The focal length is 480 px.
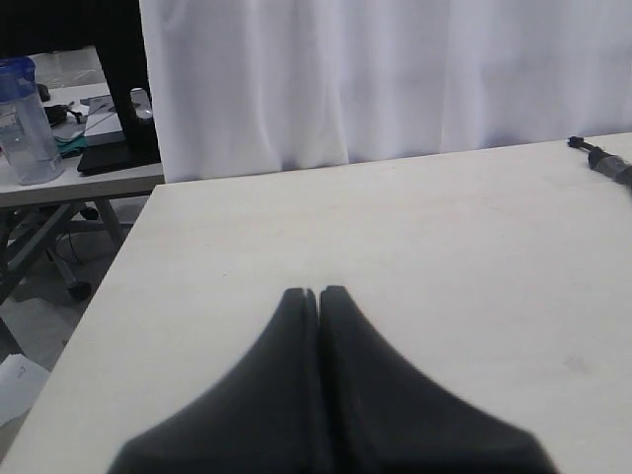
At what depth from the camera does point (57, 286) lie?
5.860 ft

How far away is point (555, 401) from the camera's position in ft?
1.048

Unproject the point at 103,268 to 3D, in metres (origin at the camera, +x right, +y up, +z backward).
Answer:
(-0.797, -0.201, -1.847)

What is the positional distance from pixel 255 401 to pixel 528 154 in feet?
2.120

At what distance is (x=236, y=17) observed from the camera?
1.845 ft

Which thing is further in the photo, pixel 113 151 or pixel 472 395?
pixel 113 151

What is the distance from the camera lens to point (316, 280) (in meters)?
0.455

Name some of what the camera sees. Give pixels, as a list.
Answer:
- water bottle [25, 122]

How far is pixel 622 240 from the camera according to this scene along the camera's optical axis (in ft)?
1.508

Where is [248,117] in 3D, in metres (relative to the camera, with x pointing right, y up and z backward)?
(-0.086, 0.127, -0.630)

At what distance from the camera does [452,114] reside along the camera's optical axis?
0.642 m

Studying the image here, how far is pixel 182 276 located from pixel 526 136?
0.488 m

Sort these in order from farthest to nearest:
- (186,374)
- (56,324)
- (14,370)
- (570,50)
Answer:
(56,324)
(14,370)
(570,50)
(186,374)

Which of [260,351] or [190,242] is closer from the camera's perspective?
[260,351]

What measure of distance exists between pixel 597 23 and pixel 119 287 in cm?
62.5

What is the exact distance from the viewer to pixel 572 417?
12.14 inches

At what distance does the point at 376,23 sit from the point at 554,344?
0.405 m

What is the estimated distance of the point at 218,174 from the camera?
67.3 centimetres
